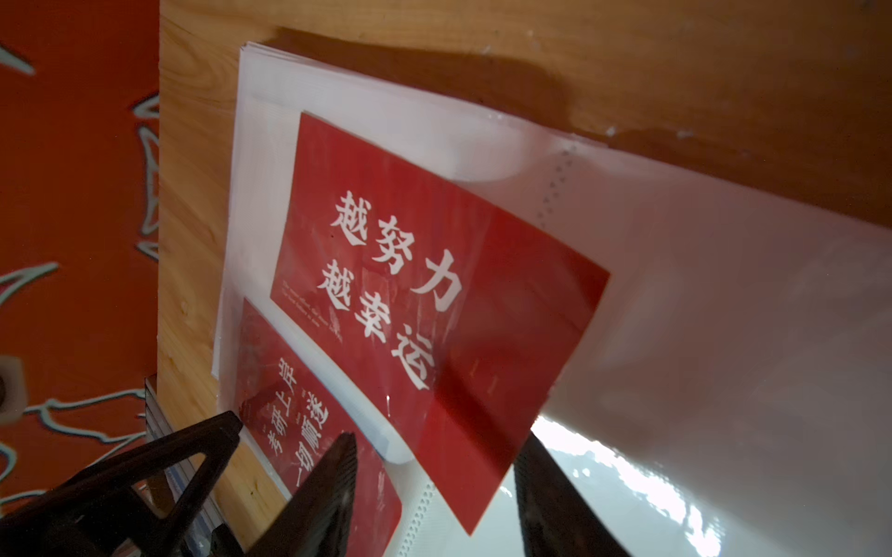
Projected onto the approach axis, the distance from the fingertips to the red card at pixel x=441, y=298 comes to 3 cm.
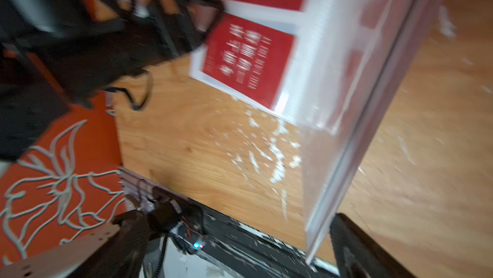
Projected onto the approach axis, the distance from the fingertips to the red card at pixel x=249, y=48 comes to 23 cm.
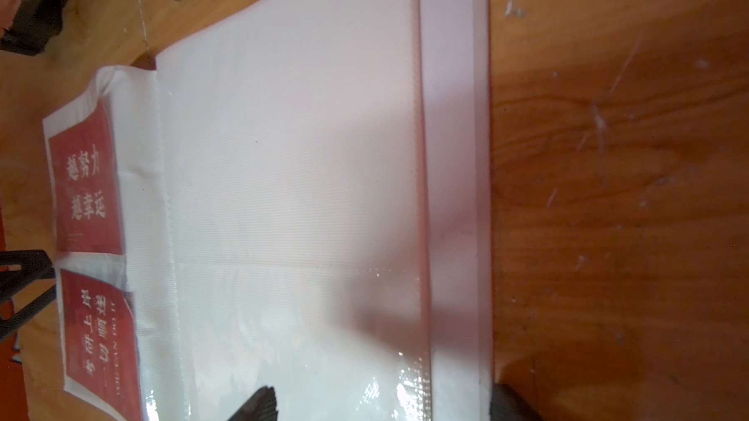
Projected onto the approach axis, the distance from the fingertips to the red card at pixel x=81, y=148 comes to 16 cm.
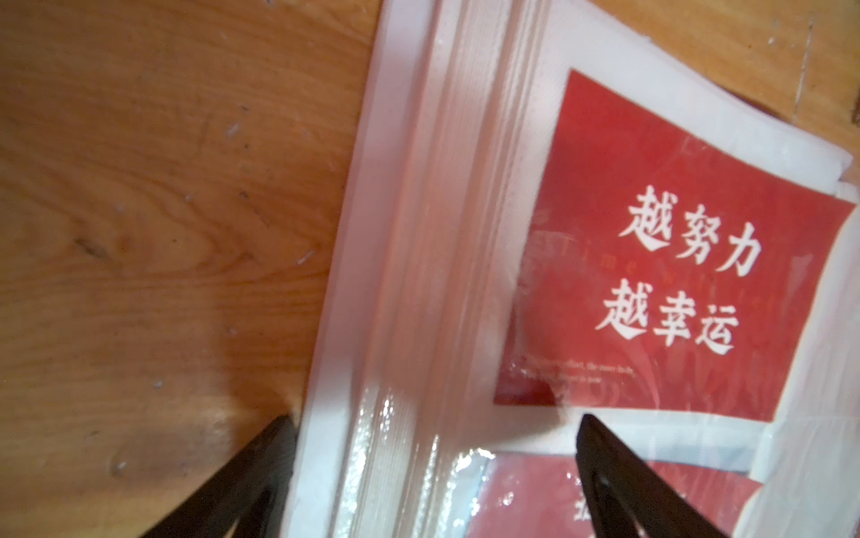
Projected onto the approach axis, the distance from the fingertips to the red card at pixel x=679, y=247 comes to 4 cm.
